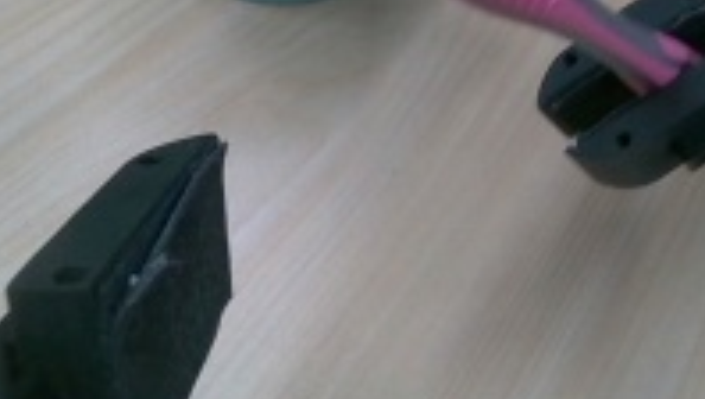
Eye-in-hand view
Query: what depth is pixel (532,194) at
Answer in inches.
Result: about 9.4 in
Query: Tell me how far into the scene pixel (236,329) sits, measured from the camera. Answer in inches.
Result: about 7.8 in
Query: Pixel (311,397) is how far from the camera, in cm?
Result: about 19.6 cm
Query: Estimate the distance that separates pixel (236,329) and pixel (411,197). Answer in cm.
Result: about 6.3 cm
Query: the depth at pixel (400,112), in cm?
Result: about 24.0 cm
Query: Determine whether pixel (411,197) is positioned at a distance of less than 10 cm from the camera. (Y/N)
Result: N
